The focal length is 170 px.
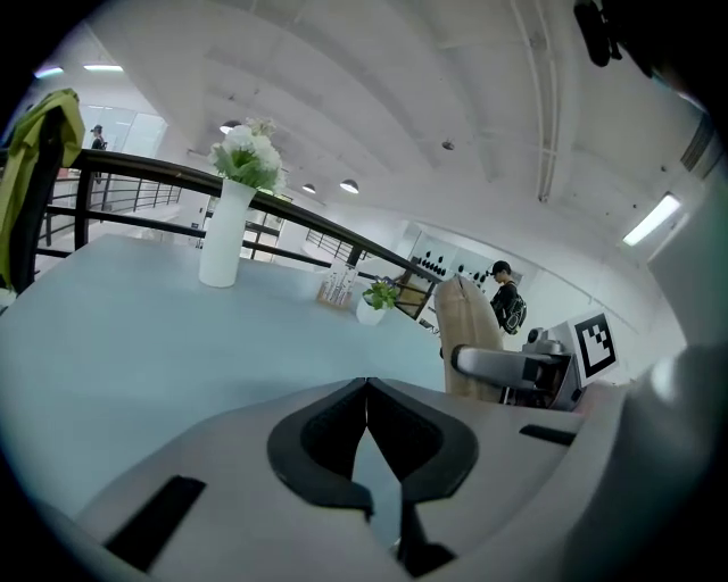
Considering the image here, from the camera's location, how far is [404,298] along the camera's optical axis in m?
3.843

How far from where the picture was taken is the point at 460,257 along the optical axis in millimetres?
4543

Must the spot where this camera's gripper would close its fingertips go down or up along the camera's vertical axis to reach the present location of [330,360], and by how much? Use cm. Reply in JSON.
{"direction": "down", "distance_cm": 7.5}

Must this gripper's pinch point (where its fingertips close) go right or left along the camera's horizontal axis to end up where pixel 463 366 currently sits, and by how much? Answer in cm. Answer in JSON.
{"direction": "right", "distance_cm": 8.0}

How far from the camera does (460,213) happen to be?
10.652 ft

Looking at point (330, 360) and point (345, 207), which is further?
point (345, 207)

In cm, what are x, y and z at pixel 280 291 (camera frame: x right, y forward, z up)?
(-24.3, 47.0, 0.3)

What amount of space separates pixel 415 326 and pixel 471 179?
13.455 ft

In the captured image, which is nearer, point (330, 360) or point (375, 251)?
point (330, 360)

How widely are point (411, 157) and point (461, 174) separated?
1216 mm

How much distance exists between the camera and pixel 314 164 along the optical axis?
423.3 centimetres

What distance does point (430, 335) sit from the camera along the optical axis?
71.3 centimetres

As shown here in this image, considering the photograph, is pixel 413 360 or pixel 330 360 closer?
pixel 330 360

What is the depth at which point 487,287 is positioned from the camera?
3.901 metres

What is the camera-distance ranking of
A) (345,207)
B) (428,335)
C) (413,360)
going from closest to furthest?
(413,360), (428,335), (345,207)

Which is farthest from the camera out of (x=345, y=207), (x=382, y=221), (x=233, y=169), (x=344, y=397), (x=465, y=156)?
(x=345, y=207)

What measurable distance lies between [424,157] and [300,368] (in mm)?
4537

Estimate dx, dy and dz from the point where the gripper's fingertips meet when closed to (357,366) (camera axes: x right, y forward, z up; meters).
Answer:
(-0.020, 0.217, -0.095)

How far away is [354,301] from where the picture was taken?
0.679 metres

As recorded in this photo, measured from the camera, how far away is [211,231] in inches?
11.16

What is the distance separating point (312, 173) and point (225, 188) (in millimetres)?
5923

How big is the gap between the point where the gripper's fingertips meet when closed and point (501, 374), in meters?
0.108

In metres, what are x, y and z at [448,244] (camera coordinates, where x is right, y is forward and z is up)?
(2.573, 4.781, 1.454)

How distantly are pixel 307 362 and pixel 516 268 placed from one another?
446.4 centimetres

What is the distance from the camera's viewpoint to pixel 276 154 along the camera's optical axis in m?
0.266

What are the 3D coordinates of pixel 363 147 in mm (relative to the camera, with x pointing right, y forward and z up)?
(-10, 3363, 3488)

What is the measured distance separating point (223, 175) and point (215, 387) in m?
0.385
